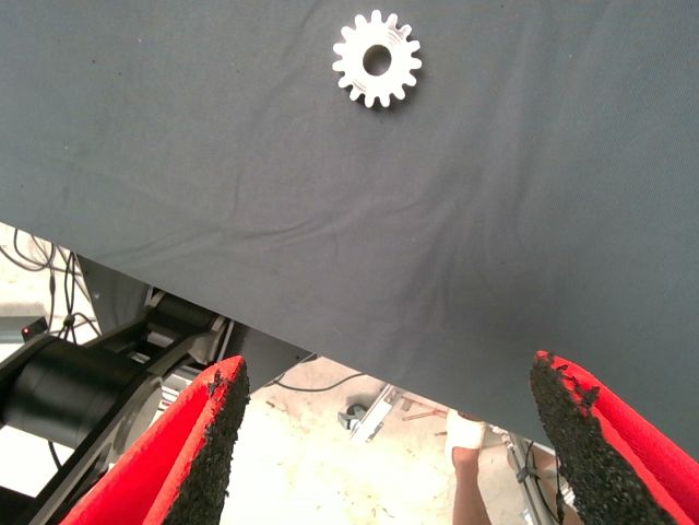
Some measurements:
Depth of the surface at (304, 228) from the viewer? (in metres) 0.304 m
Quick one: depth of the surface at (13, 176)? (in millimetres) 301 mm
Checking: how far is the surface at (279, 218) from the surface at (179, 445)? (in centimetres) 24.1 cm
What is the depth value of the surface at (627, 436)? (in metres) 0.069 m
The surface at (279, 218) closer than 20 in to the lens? Yes
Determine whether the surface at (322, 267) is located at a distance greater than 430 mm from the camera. No
